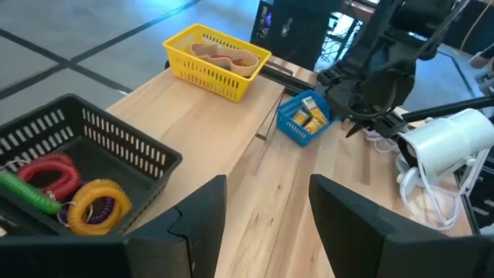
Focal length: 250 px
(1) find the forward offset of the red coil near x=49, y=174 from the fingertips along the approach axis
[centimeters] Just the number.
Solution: 13.2
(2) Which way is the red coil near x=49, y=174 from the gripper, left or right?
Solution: left
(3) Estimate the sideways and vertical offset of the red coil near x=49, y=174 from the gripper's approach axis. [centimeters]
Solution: left by 21.8, then down by 6.4
